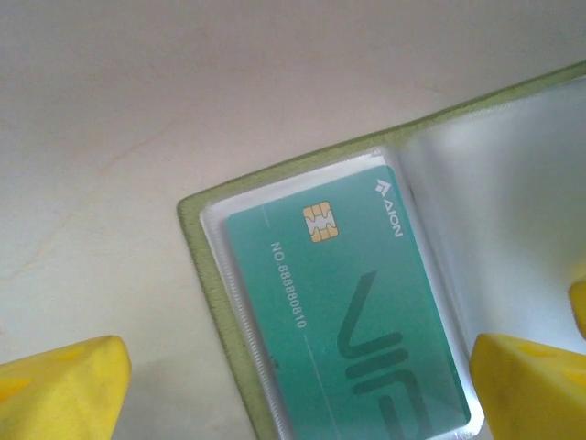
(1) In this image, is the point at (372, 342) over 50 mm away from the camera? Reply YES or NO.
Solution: YES
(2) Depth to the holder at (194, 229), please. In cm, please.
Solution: approx. 12.0 cm
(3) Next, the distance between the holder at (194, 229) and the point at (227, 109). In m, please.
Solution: approx. 0.042 m
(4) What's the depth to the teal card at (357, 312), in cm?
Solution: approx. 11.4 cm
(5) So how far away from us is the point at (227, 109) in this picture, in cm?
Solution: approx. 12.3 cm
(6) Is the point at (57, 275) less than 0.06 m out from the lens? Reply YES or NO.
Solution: NO
